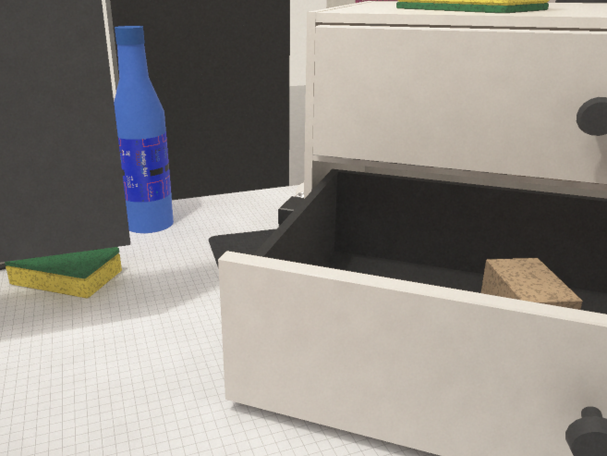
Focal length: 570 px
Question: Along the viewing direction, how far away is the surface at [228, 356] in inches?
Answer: About 14.9 inches

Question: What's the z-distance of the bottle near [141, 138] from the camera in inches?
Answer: About 24.6 inches

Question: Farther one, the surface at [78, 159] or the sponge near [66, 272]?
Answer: The sponge near [66, 272]

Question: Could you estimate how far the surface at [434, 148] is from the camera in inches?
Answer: About 18.9 inches

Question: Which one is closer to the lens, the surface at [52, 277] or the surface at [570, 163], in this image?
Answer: The surface at [570, 163]

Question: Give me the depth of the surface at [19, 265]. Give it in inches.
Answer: About 21.2 inches

